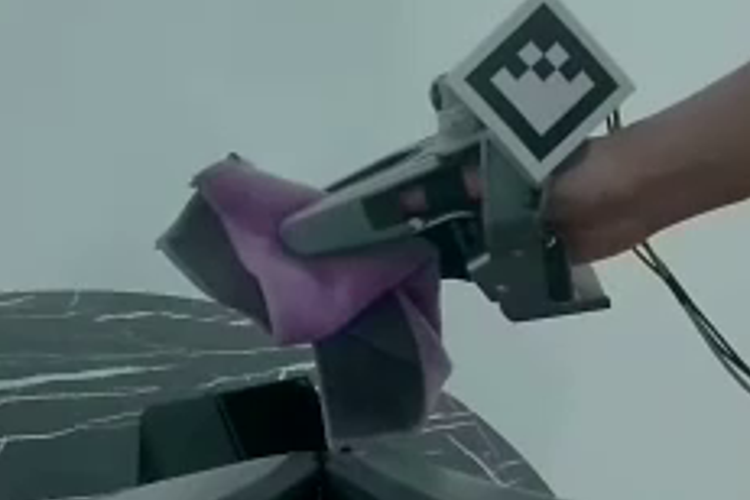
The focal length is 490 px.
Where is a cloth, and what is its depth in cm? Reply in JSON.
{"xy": [368, 313], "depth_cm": 28.4}
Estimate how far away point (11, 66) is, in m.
0.82
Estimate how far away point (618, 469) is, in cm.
73.9
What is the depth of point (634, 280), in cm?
70.1
